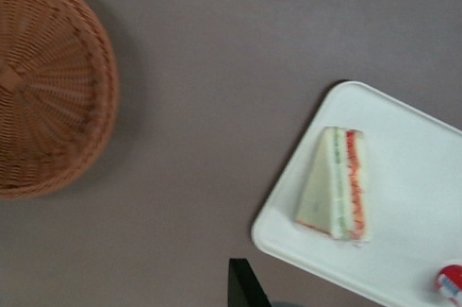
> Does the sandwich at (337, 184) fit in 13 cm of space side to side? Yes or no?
yes
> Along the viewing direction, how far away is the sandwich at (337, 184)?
49.6 cm
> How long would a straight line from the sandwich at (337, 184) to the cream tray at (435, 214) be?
17.5 cm
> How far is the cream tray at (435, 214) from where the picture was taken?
55.5 cm
